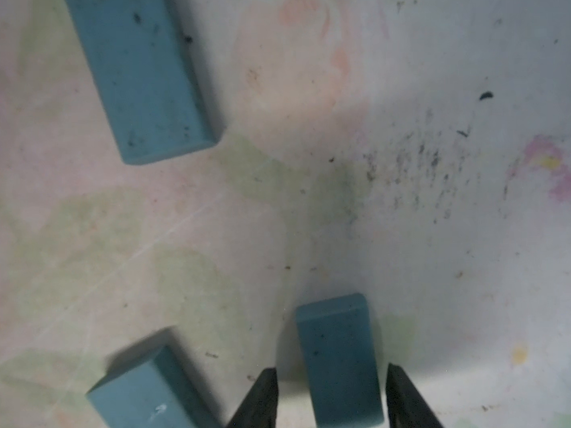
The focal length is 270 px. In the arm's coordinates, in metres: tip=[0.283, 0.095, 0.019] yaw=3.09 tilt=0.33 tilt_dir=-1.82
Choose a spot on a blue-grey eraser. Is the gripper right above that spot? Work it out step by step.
Blue-grey eraser: pixel (149, 404)
Going straight down, the gripper lands at: (326, 377)
Error right in the image ≈ -0.059 m
Error up in the image ≈ -0.005 m
Image right, in the arm's axes = (cos(yaw), sin(yaw)) = (cos(3.09), sin(3.09)) = (-0.999, 0.052)
Image up, in the arm's axes = (-sin(yaw), cos(yaw)) = (-0.052, -0.999)
Move = error right × image right + error up × image up = -0.059 × (-0.999, 0.052) + (-0.005) × (-0.052, -0.999) = (0.059, 0.002) m
Goal = tip + move = (0.283, 0.095) + (0.059, 0.002) = (0.342, 0.097) m
Length of the move = √(0.059² + 0.002²) = 0.059 m
Lined up (within 0.02 m)? 0.059 ≥ 0.02, so no
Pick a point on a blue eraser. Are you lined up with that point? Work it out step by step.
Blue eraser: pixel (122, 7)
Going straight down, the gripper lands at: (326, 377)
Error right in the image ≈ -0.055 m
Error up in the image ≈ 0.105 m
Image right, in the arm's axes = (cos(yaw), sin(yaw)) = (cos(3.09), sin(3.09)) = (-0.999, 0.052)
Image up, in the arm's axes = (-sin(yaw), cos(yaw)) = (-0.052, -0.999)
Move = error right × image right + error up × image up = -0.055 × (-0.999, 0.052) + 0.105 × (-0.052, -0.999) = (0.049, -0.108) m
Goal = tip + move = (0.283, 0.095) + (0.049, -0.108) = (0.332, -0.013) m
Length of the move = √(0.049² + (-0.108)²) = 0.119 m
Lined up (within 0.02 m)? 0.119 ≥ 0.02, so no
